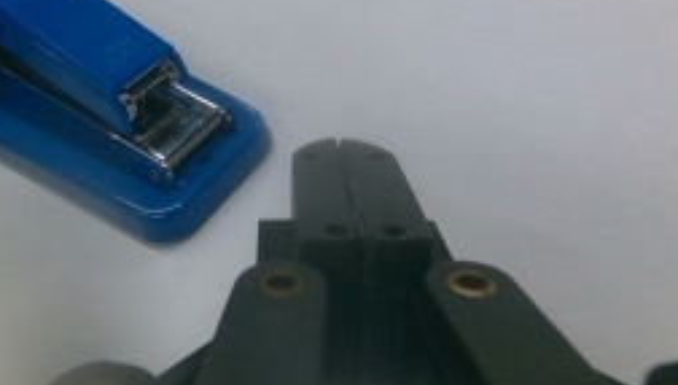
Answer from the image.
(1) How far is the stapler at x=52, y=44 from me, looking through this camera? Reply in plain English.
Solution: The stapler at x=52, y=44 sits 14.1 cm from the camera.
(2) Quick check: how far is the stapler at x=52, y=44 from pixel x=87, y=152? Reply in plain English.
Solution: The Euclidean distance from the stapler at x=52, y=44 to pixel x=87, y=152 measures 3.1 cm.
(3) What is the distance between the camera and pixel x=550, y=249? Reply in plain English.
Solution: Pixel x=550, y=249 lies at roughly 14.9 cm from the camera.
(4) Let me check the distance from pixel x=434, y=195 to pixel x=95, y=12. Reply in plain English.
Solution: Measured point to point, pixel x=434, y=195 and pixel x=95, y=12 are 10.3 cm apart.
(5) How far is pixel x=313, y=138 from me, looking through this camera? Reply in plain English.
Solution: The distance between the lens and pixel x=313, y=138 is 17.5 cm.
